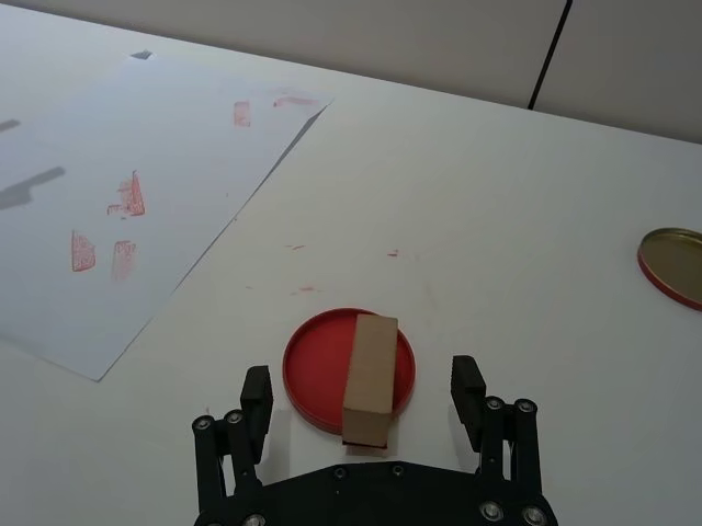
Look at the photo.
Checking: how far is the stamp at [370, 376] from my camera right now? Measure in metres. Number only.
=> 0.178
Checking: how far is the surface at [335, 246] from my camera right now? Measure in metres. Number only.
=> 0.275
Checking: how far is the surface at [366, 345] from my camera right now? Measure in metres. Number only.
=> 0.190
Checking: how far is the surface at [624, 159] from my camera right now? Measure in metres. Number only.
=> 0.356
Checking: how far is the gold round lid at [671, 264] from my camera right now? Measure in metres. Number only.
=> 0.276
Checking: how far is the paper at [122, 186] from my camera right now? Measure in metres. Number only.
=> 0.299
